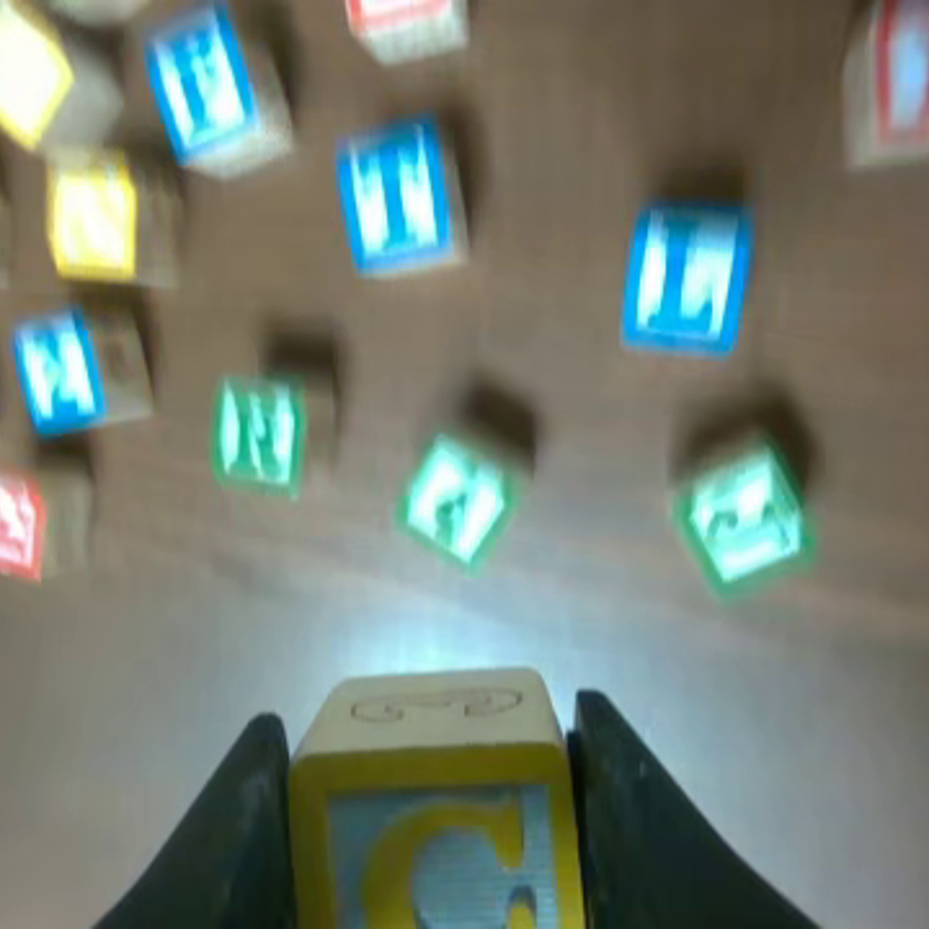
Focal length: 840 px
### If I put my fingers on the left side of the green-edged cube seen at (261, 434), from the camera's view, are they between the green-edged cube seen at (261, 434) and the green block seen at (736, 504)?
no

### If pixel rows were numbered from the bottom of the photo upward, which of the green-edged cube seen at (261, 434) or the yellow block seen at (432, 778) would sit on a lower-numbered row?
the yellow block

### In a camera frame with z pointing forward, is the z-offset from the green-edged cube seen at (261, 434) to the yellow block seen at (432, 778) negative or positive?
negative

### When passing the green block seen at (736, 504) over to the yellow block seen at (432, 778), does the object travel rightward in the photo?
no

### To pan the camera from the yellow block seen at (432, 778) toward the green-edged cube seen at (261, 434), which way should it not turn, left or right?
right

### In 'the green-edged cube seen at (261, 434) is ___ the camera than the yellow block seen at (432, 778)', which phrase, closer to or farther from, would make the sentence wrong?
closer to

